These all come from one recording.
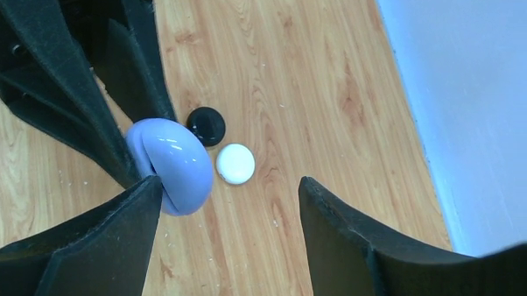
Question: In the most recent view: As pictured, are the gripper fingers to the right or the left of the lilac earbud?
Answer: right

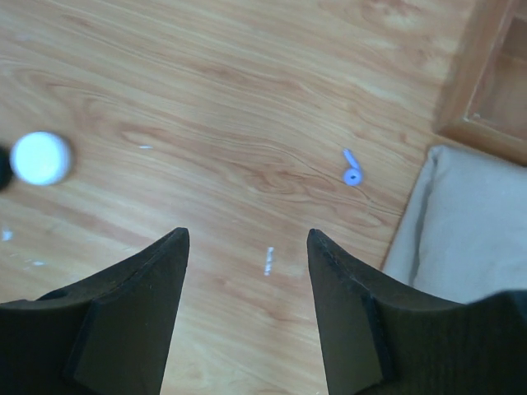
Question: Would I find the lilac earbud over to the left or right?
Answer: right

